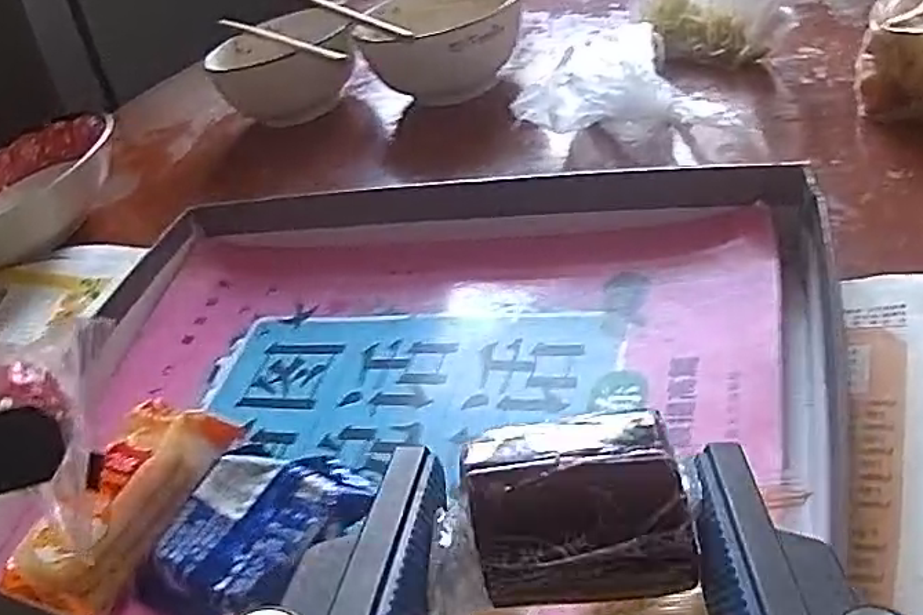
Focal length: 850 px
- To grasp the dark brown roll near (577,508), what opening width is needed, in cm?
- 2.8 cm
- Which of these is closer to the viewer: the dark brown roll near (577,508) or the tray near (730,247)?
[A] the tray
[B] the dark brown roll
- [B] the dark brown roll
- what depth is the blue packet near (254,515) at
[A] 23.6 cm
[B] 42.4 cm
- [A] 23.6 cm
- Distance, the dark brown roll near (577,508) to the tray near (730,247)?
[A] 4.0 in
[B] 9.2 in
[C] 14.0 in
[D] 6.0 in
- [B] 9.2 in
